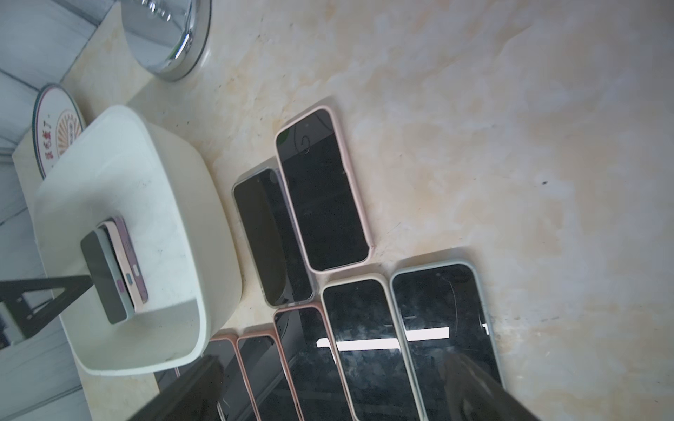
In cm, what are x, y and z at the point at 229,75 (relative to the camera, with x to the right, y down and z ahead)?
(-12.4, -16.4, 28.3)

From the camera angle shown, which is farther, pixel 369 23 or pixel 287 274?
pixel 287 274

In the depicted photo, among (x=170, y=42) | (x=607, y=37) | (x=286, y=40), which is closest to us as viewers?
(x=607, y=37)

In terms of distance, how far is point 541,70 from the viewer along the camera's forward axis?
168mm

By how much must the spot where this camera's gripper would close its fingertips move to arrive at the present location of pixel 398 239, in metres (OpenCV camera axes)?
(0.062, -0.036, 0.130)

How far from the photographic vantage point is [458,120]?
0.632 ft

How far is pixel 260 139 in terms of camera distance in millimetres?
276

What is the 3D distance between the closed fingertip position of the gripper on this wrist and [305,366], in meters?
0.214

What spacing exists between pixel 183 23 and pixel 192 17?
0.018 metres

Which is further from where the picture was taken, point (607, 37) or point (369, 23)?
point (369, 23)

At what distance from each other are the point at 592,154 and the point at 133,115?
0.394 metres

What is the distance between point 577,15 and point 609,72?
0.041 m

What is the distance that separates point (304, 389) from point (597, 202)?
1.050 feet

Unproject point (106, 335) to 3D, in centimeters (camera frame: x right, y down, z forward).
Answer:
(-38.5, 17.8, 40.1)

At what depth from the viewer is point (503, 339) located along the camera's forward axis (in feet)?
0.651

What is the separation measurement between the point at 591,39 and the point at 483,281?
171 mm

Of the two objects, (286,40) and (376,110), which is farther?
(286,40)

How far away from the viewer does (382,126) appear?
0.716 feet

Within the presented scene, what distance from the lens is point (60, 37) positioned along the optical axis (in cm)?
39.1

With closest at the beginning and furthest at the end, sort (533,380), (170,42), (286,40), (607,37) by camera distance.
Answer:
(607,37), (533,380), (286,40), (170,42)

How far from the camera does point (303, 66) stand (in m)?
0.242

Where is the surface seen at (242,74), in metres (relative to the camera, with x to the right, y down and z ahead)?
(-0.106, -0.161, 0.275)

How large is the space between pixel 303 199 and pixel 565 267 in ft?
0.736

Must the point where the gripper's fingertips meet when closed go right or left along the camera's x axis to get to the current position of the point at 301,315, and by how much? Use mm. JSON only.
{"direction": "left", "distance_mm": 36}

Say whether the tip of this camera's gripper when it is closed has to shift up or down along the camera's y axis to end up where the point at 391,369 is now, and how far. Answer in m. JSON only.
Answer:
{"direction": "down", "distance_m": 0.087}

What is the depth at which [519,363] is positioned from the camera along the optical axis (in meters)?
0.196

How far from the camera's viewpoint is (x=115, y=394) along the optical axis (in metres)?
0.508
